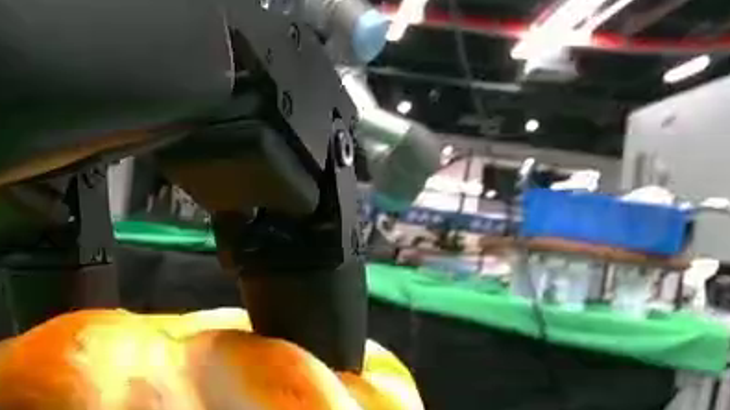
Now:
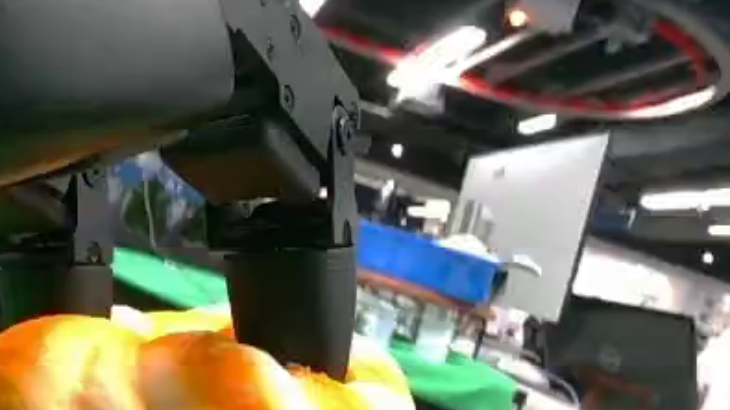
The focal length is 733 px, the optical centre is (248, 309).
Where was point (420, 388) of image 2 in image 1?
[622, 346]
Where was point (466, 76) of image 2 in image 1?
[598, 34]
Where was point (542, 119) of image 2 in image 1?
[693, 62]
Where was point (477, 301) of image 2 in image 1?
[669, 253]
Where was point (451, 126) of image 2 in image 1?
[589, 89]
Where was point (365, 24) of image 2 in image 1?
[479, 2]
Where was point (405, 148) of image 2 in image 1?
[540, 122]
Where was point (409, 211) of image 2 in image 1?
[552, 186]
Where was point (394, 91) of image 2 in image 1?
[520, 64]
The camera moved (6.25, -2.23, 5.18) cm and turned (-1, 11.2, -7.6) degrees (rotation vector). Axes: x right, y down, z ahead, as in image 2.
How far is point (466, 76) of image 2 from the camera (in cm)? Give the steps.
In image 1: (598, 34)
Lens distortion: small
Without the rotation = (598, 34) rotated by (1, -11.2, 7.6) degrees = (468, 77)
Disparity in x = 468 - 466 = 2 px, too small to triangulate
Depth ~ 590.0 cm
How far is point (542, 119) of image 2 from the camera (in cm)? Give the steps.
In image 1: (693, 62)
Lens distortion: too large to triangulate
Depth ~ 593.3 cm
